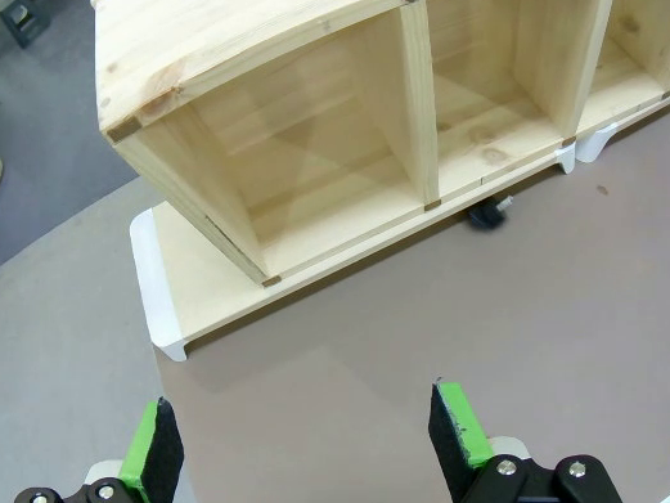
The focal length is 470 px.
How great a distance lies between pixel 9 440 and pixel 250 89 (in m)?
1.891

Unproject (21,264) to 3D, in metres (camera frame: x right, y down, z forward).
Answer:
(-1.485, 0.051, 1.860)

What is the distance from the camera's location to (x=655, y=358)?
424 millimetres

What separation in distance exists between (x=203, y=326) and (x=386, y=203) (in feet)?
0.792

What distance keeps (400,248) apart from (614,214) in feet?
0.892

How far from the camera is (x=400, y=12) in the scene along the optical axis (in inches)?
10.72

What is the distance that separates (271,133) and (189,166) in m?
0.223

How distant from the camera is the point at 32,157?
2140mm

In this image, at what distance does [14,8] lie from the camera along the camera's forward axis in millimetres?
2579

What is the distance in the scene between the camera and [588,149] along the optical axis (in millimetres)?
518

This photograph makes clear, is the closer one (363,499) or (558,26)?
(558,26)

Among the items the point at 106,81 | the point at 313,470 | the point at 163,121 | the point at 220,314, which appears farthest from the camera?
the point at 220,314

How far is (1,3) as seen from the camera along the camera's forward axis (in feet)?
11.349

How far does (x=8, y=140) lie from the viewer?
2.283 meters

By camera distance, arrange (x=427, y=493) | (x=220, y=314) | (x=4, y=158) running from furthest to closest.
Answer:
1. (x=4, y=158)
2. (x=220, y=314)
3. (x=427, y=493)

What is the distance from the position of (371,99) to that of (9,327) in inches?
79.27

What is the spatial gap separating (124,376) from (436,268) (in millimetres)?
1392

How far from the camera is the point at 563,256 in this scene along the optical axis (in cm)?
49.5

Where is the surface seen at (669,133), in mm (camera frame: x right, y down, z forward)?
(471, -170, 523)

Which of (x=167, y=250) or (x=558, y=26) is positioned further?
(x=167, y=250)

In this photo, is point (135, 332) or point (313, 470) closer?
point (313, 470)

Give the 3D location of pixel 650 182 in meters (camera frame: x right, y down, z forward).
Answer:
(0.409, -0.093, 0.505)

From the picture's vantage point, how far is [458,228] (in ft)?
1.765
